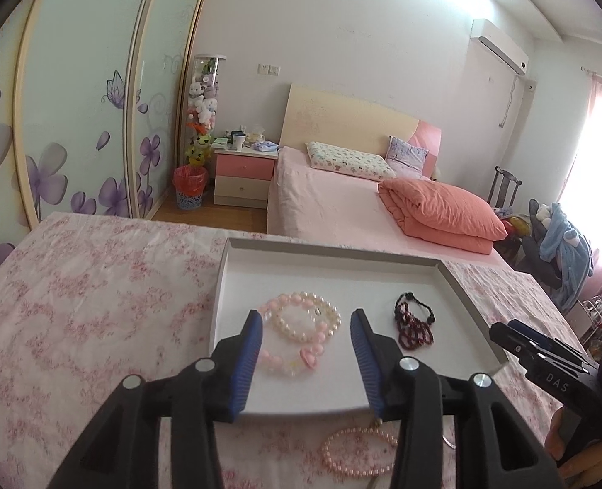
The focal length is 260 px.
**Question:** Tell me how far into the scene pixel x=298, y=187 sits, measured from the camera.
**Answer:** roughly 1379 mm

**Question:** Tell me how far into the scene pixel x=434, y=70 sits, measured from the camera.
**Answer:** roughly 1732 mm

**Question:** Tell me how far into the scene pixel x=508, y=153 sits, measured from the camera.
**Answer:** roughly 2182 mm

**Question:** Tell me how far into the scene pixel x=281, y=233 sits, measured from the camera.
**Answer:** roughly 1125 mm

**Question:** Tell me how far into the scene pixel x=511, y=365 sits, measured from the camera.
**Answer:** roughly 238 mm

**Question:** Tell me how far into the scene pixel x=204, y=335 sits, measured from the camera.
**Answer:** roughly 218 mm

